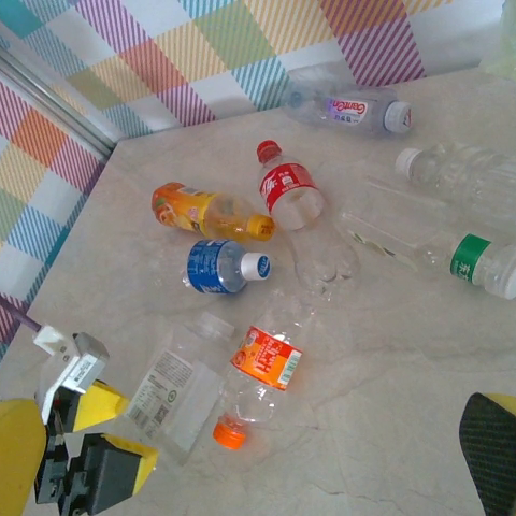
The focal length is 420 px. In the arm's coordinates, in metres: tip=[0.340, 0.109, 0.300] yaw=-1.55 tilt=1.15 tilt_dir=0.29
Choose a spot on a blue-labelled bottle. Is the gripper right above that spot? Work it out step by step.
Blue-labelled bottle: pixel (218, 266)
Where the gripper would land: (461, 510)
Error right in the image ≈ -0.176 m
Error up in the image ≈ 0.239 m
Image right, in the arm's axes = (cos(yaw), sin(yaw)) = (cos(-1.55), sin(-1.55)) = (0.021, -1.000)
Image up, in the arm's axes = (-sin(yaw), cos(yaw)) = (1.000, 0.021)
Move = error right · image right + error up · image up = -0.176 · (0.021, -1.000) + 0.239 · (1.000, 0.021) = (0.235, 0.181) m
Target = tip + move = (0.340, 0.109) + (0.235, 0.181) = (0.575, 0.290) m
Length of the move = √(0.235² + 0.181²) = 0.297 m
Lined up (within 0.02 m)? 0.297 ≥ 0.02, so no
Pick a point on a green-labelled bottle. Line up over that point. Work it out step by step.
Green-labelled bottle: pixel (487, 263)
Where the gripper would land: (461, 510)
Error right in the image ≈ 0.069 m
Error up in the image ≈ 0.158 m
Image right, in the arm's axes = (cos(yaw), sin(yaw)) = (cos(-1.55), sin(-1.55)) = (0.021, -1.000)
Image up, in the arm's axes = (-sin(yaw), cos(yaw)) = (1.000, 0.021)
Move = error right · image right + error up · image up = 0.069 · (0.021, -1.000) + 0.158 · (1.000, 0.021) = (0.159, -0.066) m
Target = tip + move = (0.340, 0.109) + (0.159, -0.066) = (0.499, 0.043) m
Length of the move = √(0.159² + (-0.066)²) = 0.172 m
Lined up before the move (within 0.02 m)? 0.172 ≥ 0.02, so no
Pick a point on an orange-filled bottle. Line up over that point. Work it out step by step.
Orange-filled bottle: pixel (202, 210)
Where the gripper would land: (461, 510)
Error right in the image ≈ -0.199 m
Error up in the image ≈ 0.328 m
Image right, in the arm's axes = (cos(yaw), sin(yaw)) = (cos(-1.55), sin(-1.55)) = (0.021, -1.000)
Image up, in the arm's axes = (-sin(yaw), cos(yaw)) = (1.000, 0.021)
Move = error right · image right + error up · image up = -0.199 · (0.021, -1.000) + 0.328 · (1.000, 0.021) = (0.324, 0.206) m
Target = tip + move = (0.340, 0.109) + (0.324, 0.206) = (0.664, 0.315) m
Length of the move = √(0.324² + 0.206²) = 0.384 m
Lined up before the move (within 0.02 m)? 0.384 ≥ 0.02, so no
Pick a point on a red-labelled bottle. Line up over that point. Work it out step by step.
Red-labelled bottle: pixel (285, 191)
Where the gripper would land: (461, 510)
Error right in the image ≈ -0.086 m
Error up in the image ≈ 0.299 m
Image right, in the arm's axes = (cos(yaw), sin(yaw)) = (cos(-1.55), sin(-1.55)) = (0.021, -1.000)
Image up, in the arm's axes = (-sin(yaw), cos(yaw)) = (1.000, 0.021)
Move = error right · image right + error up · image up = -0.086 · (0.021, -1.000) + 0.299 · (1.000, 0.021) = (0.297, 0.092) m
Target = tip + move = (0.340, 0.109) + (0.297, 0.092) = (0.637, 0.201) m
Length of the move = √(0.297² + 0.092²) = 0.311 m
Lined up before the move (within 0.02 m)? 0.311 ≥ 0.02, so no
